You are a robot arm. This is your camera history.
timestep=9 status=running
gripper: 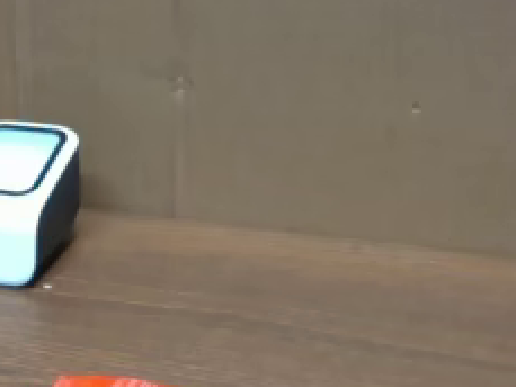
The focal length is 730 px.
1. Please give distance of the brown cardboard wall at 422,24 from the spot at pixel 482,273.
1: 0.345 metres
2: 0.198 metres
2
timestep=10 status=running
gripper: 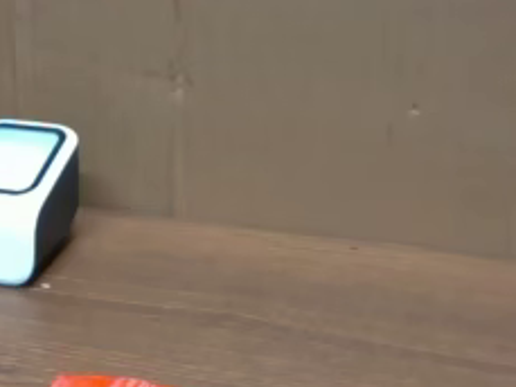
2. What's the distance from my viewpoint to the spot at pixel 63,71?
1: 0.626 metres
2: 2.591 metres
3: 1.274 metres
1
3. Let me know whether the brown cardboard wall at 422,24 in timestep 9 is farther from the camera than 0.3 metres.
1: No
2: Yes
2
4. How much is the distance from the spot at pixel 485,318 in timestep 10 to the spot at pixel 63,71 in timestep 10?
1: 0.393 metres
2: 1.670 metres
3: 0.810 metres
1
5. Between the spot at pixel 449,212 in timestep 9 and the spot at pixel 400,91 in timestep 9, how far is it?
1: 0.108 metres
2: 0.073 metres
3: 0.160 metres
1
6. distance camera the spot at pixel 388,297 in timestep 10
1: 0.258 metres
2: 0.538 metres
2
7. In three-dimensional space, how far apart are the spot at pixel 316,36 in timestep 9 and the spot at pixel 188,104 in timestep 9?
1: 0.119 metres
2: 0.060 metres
1
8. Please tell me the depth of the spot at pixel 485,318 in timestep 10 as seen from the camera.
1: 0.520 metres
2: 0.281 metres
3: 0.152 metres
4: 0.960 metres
1
